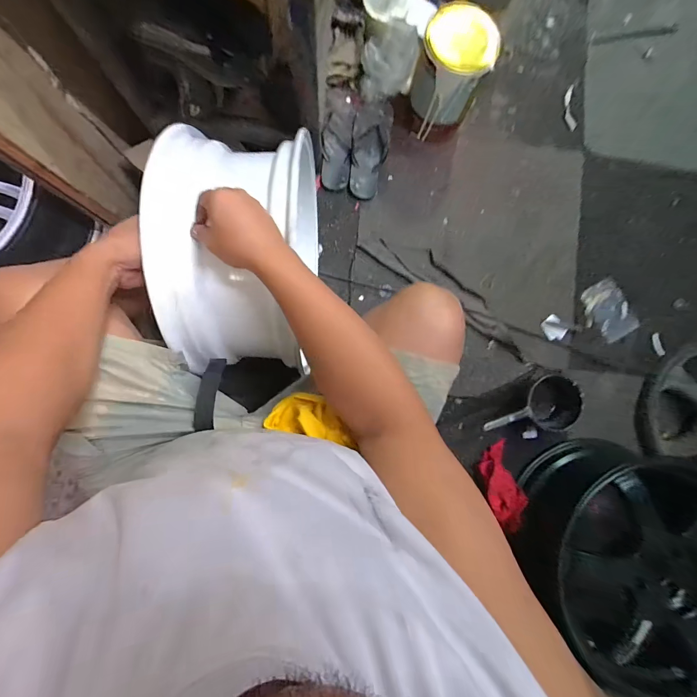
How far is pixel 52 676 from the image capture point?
0.144 meters

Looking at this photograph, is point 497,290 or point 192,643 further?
point 497,290

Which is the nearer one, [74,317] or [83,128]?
[74,317]

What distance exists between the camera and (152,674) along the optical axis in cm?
14.9

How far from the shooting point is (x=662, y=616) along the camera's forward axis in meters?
0.673

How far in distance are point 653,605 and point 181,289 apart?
3.427 ft

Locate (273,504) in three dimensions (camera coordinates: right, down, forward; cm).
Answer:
(-5.7, 11.8, 25.7)

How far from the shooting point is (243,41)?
2.118 feet

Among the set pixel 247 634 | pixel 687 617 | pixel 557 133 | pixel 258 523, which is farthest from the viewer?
pixel 557 133

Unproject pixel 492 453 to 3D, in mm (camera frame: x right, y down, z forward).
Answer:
(375, 273, 888)

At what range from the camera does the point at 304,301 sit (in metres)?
0.377

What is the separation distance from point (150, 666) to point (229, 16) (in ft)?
2.911

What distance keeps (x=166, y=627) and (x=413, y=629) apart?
0.127m

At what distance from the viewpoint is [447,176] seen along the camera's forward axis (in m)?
0.904

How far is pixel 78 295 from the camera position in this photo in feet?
1.249

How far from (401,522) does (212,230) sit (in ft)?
1.196

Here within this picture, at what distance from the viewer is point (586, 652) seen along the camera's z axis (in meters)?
0.673

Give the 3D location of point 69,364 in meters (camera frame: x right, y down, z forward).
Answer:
(-0.284, 0.017, 0.346)

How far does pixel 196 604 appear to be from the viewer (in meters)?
0.173

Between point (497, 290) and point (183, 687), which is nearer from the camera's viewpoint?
point (183, 687)

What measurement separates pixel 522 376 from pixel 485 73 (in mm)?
689

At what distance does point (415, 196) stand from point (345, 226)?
0.210 m

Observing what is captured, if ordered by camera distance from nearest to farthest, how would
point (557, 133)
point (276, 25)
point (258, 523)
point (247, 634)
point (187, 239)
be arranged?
point (247, 634)
point (258, 523)
point (187, 239)
point (276, 25)
point (557, 133)
